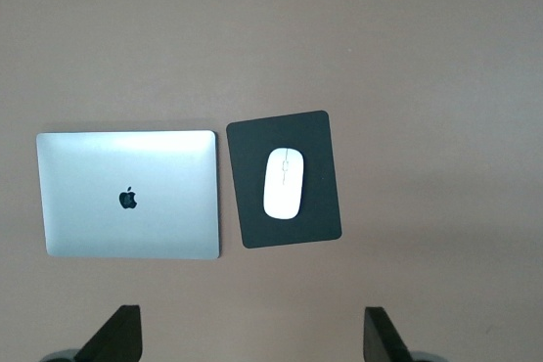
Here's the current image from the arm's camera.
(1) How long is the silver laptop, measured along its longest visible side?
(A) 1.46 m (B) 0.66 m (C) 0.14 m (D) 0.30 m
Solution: (D)
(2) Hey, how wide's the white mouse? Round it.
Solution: 0.06 m
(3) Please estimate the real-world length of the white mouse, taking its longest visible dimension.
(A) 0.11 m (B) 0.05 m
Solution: (A)
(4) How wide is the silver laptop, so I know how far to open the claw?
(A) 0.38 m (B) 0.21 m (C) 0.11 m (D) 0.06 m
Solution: (B)
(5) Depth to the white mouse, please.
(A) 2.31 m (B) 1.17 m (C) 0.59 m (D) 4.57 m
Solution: (C)
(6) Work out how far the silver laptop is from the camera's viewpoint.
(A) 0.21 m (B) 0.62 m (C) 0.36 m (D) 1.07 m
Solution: (B)
